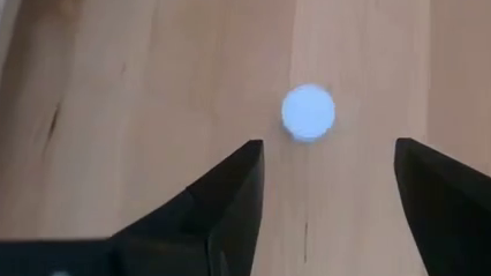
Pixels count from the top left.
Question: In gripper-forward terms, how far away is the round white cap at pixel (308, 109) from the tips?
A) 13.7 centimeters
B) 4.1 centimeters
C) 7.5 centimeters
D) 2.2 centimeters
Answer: C

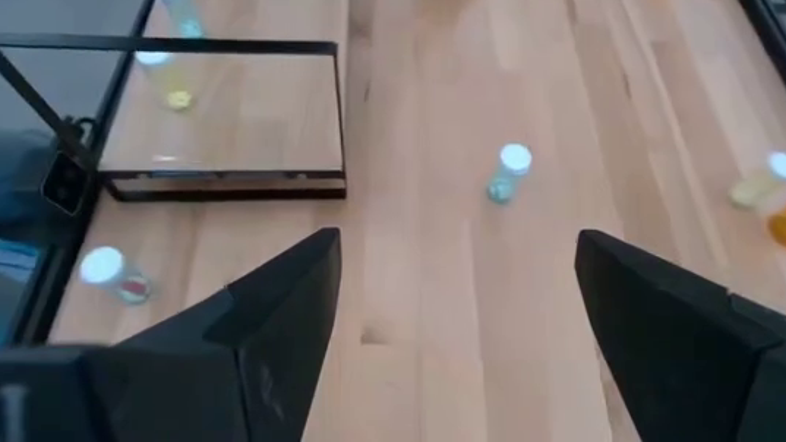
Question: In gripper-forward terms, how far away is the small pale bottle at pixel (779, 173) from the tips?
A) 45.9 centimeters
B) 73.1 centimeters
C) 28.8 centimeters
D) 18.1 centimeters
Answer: C

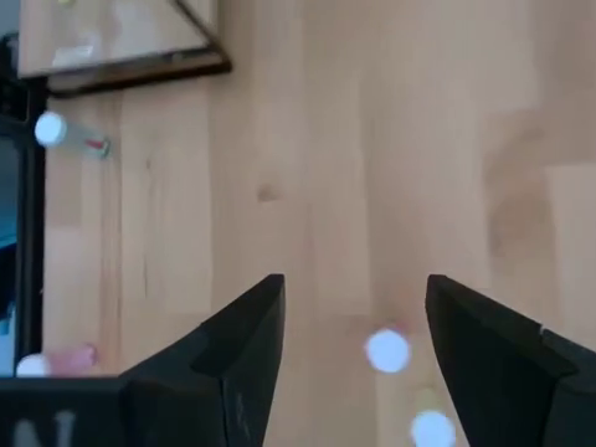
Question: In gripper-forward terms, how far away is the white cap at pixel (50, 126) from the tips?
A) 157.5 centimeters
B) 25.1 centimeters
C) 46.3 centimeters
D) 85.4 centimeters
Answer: B

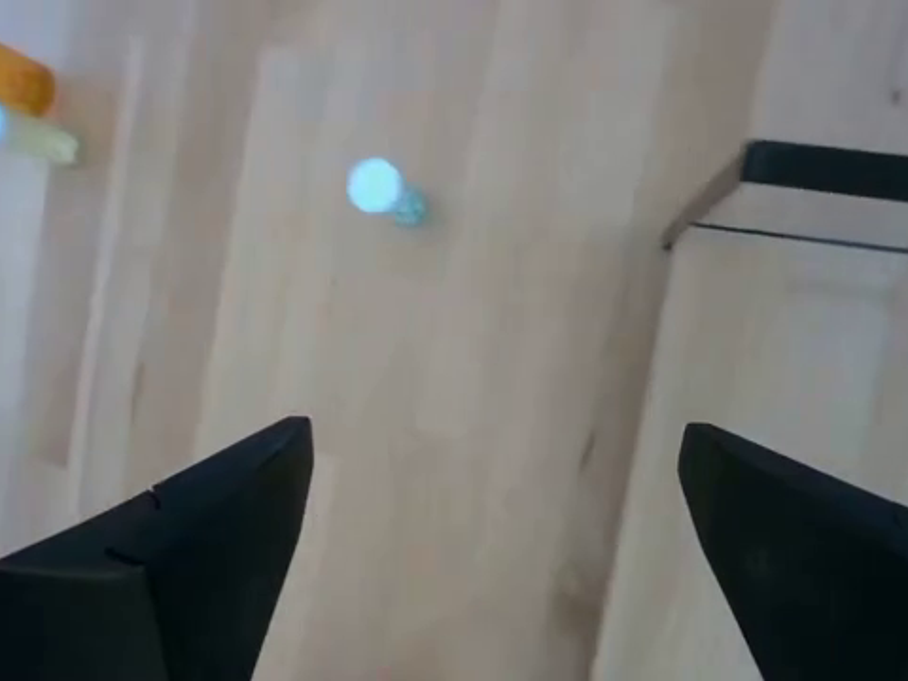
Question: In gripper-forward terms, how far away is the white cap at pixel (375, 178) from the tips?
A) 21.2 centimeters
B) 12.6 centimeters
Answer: A

